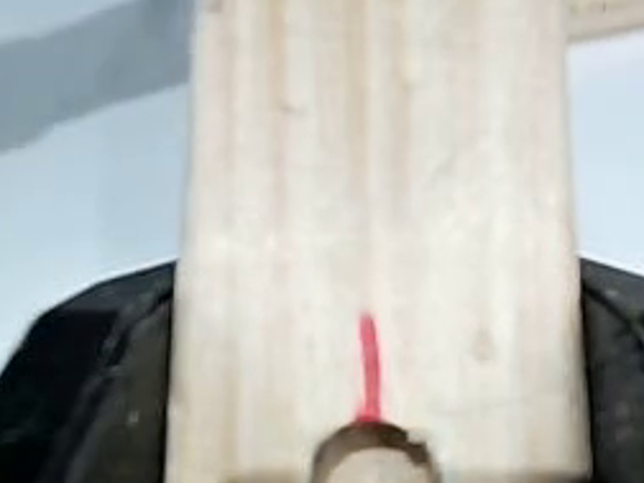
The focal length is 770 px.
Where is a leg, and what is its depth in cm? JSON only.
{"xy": [382, 47], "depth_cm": 8.9}
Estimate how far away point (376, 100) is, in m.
0.086
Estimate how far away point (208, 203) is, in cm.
8.2
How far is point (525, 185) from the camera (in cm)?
8.3
